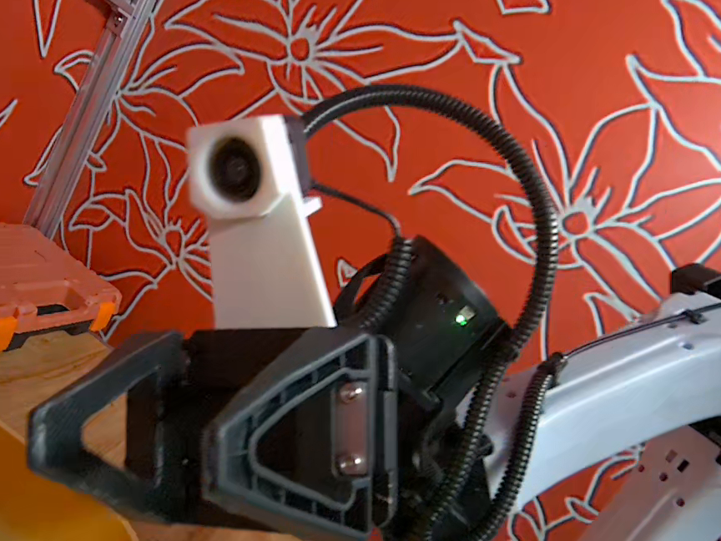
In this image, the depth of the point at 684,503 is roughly 40.0 centimeters.
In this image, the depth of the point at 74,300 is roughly 69.3 centimeters.
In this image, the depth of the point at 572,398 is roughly 32.7 centimeters.
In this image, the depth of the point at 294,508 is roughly 17.6 centimeters.
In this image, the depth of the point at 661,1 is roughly 70.8 centimeters.
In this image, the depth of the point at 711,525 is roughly 40.2 centimeters.
